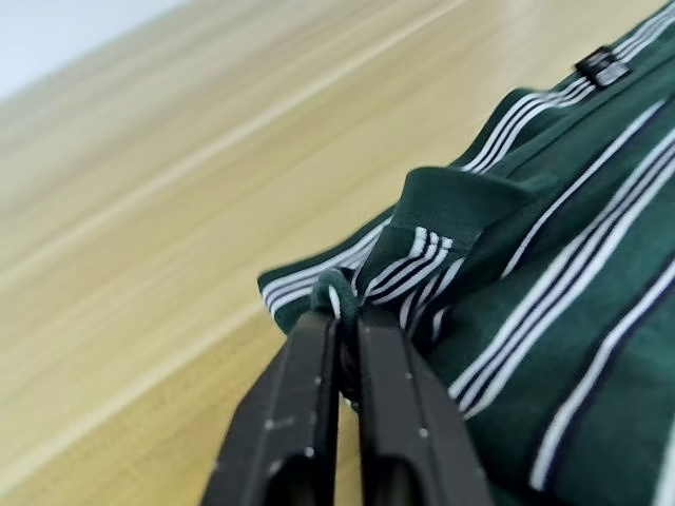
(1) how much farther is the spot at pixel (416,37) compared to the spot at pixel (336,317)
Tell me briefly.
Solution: Roughly 150 millimetres farther from the camera.
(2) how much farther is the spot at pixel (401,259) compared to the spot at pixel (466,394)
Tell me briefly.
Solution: Roughly 21 millimetres farther from the camera.
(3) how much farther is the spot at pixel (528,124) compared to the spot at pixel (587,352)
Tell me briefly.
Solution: Roughly 64 millimetres farther from the camera.
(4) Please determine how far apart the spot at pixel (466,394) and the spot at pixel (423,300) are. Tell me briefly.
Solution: Around 27 millimetres, point to point.
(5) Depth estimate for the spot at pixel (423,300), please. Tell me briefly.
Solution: Approximately 89 millimetres.
